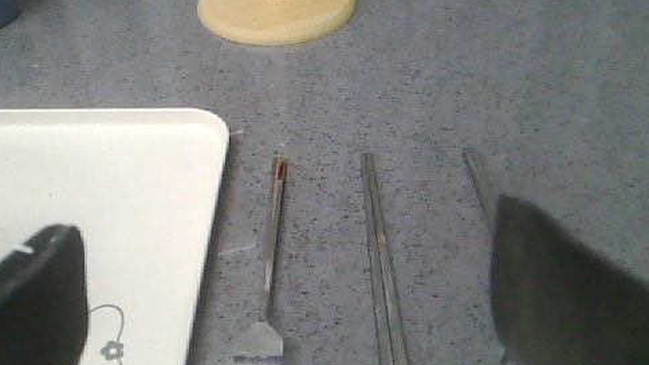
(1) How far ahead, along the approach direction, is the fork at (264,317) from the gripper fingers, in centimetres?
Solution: Around 18.6cm.
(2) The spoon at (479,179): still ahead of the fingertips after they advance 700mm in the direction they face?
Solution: Nope.
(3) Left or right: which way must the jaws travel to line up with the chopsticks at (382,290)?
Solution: Right.
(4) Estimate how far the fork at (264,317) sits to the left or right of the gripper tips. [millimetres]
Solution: Left: 12mm.
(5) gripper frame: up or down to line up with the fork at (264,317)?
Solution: Down.
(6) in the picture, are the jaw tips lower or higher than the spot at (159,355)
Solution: Higher.
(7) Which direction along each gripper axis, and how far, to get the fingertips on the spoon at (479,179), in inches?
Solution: Right: 4.8in, down: 5.2in, forward: 10.9in.
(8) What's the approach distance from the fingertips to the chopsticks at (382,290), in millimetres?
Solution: Around 200mm.
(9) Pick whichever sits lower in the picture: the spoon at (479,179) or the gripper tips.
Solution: The gripper tips.
